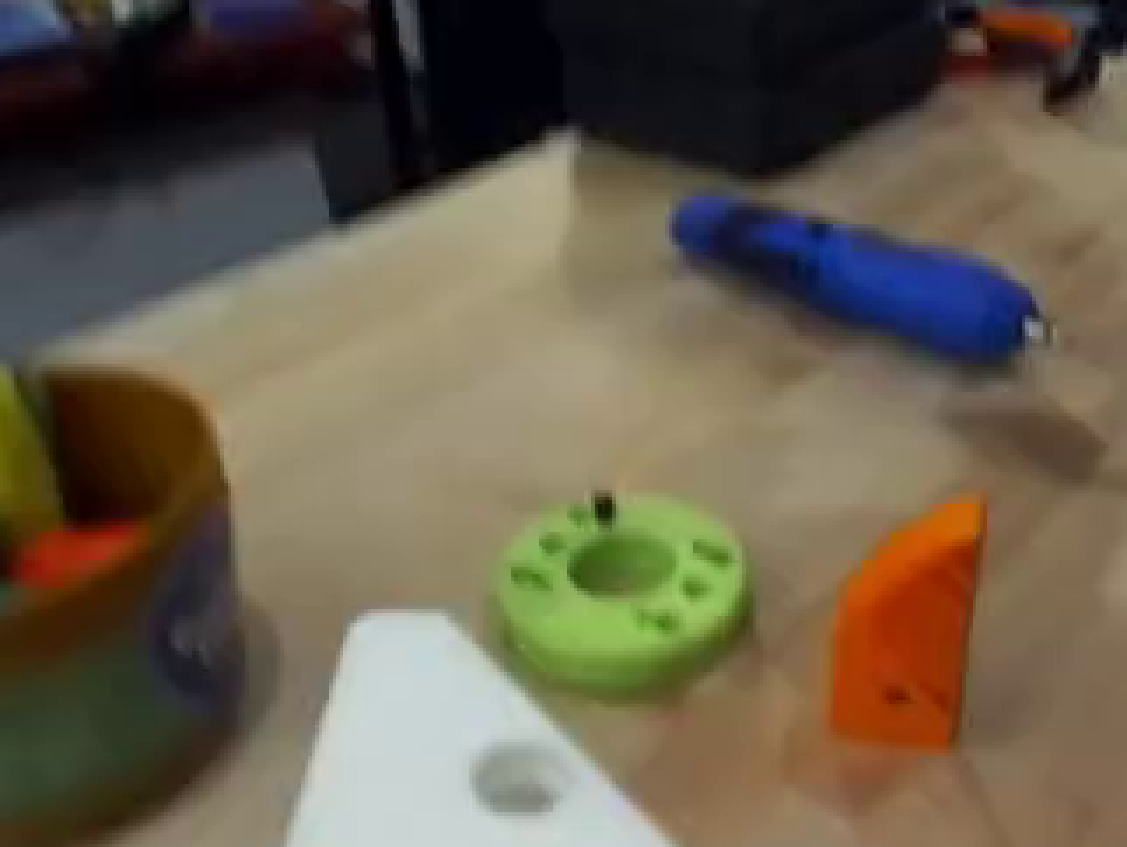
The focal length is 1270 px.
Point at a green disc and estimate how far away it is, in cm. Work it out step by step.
Location: (617, 589)
Opposite edges: (505, 625), (742, 566)
Apparent size = √((742 − 505)² + (625 − 566)²) = 244 px
Actual size ≈ 8.4 cm
Depth = focal length × actual size / apparent size = 1270 × 8.4 / 244 = 43.7 cm
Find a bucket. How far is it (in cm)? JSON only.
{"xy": [5, 726], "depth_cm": 32.9}
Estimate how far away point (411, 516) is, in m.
0.506
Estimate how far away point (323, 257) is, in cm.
71.5
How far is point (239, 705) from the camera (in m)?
0.419
